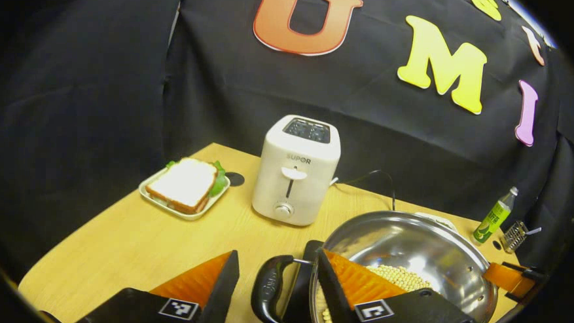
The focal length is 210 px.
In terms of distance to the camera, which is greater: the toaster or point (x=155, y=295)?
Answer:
the toaster
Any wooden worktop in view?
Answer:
yes
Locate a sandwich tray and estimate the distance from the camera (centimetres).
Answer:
(x=197, y=215), 28.0 cm
